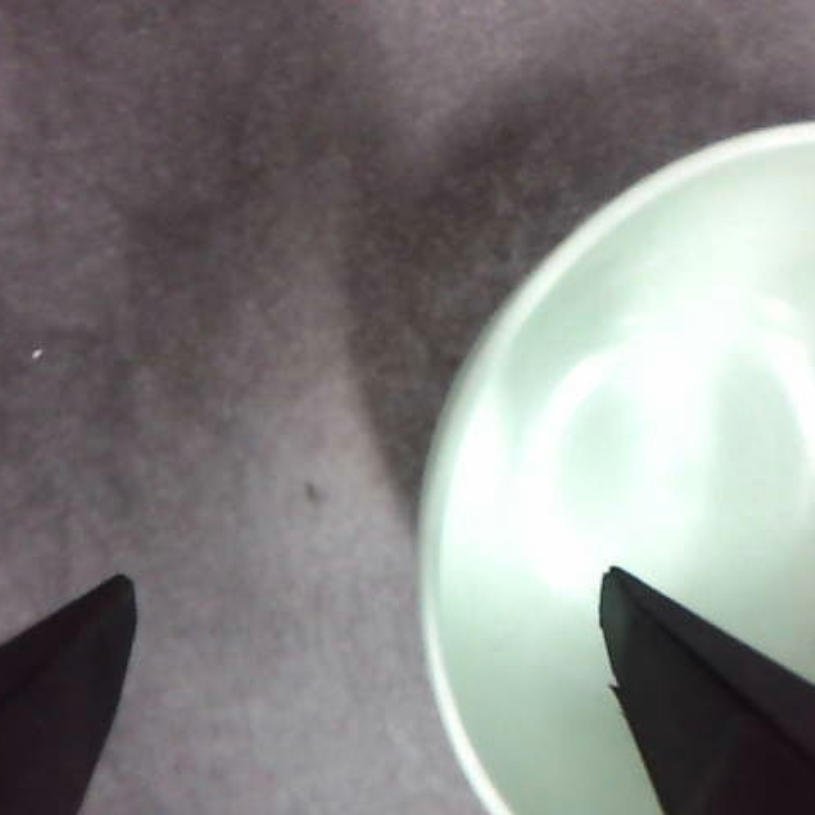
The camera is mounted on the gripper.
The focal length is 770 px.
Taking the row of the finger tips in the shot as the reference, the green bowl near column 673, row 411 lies above it.
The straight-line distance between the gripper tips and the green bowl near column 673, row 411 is 0.086m.
